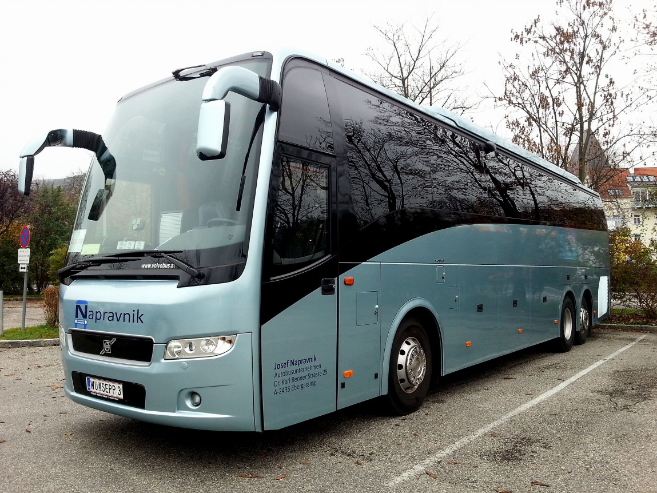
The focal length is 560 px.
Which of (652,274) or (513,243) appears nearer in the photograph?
(513,243)

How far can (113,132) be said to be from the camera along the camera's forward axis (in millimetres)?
5242

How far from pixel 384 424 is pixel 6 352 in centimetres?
917

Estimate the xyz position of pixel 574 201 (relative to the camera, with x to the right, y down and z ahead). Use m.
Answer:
(5.21, -0.95, 11.93)

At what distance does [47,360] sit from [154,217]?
7.36 metres

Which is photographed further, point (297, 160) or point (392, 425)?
point (392, 425)

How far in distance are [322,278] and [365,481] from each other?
164cm

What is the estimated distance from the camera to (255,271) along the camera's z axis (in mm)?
4182

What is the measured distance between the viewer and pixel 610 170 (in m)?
20.6

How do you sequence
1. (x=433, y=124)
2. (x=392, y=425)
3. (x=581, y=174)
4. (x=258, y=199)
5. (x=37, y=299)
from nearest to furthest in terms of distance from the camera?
(x=258, y=199) < (x=392, y=425) < (x=433, y=124) < (x=581, y=174) < (x=37, y=299)

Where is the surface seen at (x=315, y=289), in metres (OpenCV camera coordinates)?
(-0.11, 0.36, 4.73)

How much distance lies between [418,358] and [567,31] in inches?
706

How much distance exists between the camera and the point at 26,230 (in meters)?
13.5

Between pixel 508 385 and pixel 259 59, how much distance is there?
566cm

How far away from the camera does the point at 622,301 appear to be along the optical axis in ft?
56.1

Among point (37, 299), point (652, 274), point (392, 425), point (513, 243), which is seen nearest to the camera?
point (392, 425)

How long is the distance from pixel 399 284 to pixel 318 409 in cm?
175

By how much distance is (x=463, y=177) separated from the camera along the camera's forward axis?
7553 millimetres

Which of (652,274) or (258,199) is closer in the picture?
(258,199)

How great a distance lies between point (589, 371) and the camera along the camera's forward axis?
29.3ft

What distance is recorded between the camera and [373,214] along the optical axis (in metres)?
5.59

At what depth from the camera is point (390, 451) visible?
4.90m

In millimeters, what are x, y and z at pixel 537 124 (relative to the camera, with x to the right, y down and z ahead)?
(7854, -4597, 21249)
